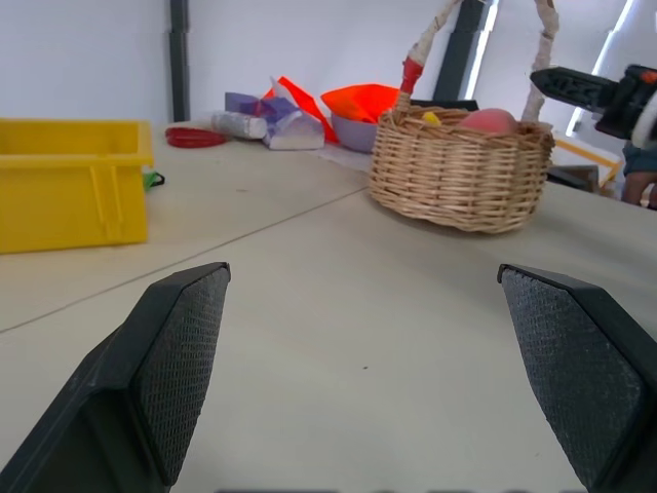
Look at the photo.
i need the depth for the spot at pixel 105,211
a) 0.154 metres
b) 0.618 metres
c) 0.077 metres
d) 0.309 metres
d) 0.309 metres
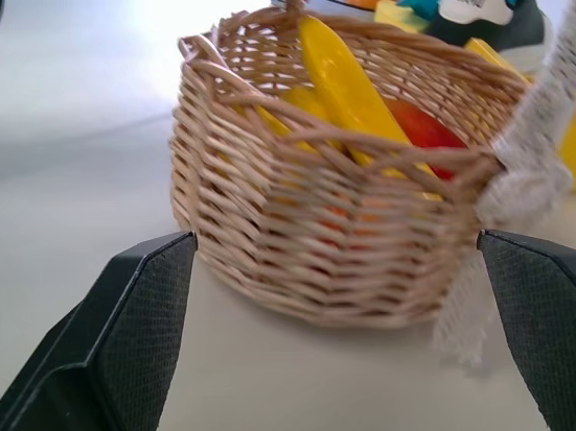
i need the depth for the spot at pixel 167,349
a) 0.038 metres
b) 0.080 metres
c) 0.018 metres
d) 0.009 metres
b) 0.080 metres
